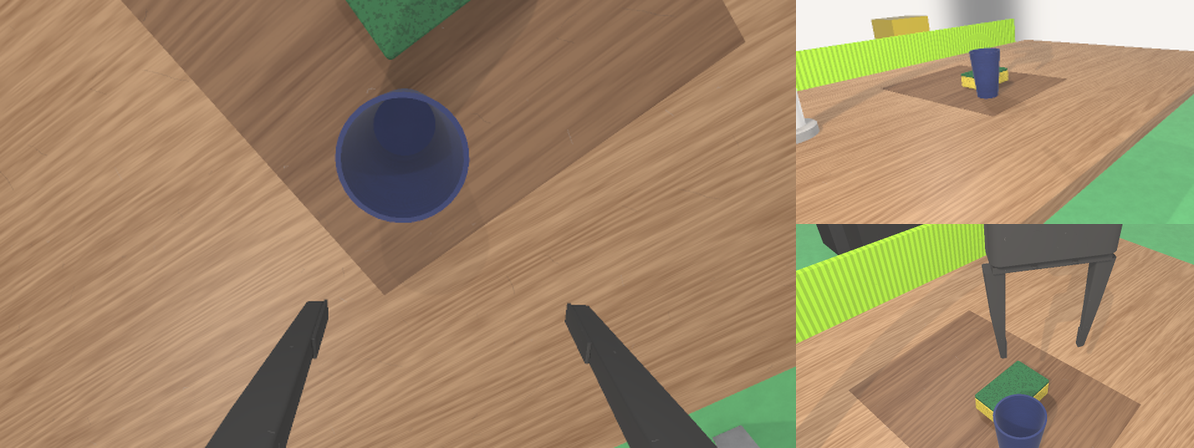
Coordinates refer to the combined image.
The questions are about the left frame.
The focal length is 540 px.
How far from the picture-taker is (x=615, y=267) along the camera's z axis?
43.1 centimetres

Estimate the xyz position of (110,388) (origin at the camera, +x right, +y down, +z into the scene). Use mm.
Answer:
(-255, 147, 483)

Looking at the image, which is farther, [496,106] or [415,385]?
[415,385]

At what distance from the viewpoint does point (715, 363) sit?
460 millimetres

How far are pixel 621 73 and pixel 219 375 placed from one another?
403mm

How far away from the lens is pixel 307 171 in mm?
409

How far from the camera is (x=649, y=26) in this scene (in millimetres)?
367

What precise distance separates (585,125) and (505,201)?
7.9 centimetres

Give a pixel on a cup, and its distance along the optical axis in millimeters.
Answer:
[402,157], 394 millimeters

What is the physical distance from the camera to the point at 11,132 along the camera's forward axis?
1.324 ft

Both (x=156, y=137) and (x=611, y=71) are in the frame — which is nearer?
(x=611, y=71)

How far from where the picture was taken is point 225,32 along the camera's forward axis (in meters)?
0.375

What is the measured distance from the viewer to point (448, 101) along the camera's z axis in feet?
1.272

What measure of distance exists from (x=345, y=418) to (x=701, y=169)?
35.7 centimetres

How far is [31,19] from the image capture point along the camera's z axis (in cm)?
37.5

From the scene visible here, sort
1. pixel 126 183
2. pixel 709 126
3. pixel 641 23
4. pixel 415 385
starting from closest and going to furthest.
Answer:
pixel 641 23
pixel 709 126
pixel 126 183
pixel 415 385

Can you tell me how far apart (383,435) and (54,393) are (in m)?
0.297

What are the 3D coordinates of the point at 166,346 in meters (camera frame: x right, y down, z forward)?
(-0.199, 0.105, 0.466)
